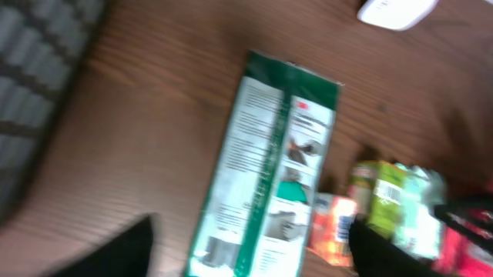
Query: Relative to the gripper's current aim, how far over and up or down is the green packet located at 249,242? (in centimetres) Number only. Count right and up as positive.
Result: (0.1, -16.1)
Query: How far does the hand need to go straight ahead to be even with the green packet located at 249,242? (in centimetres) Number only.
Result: 13.4
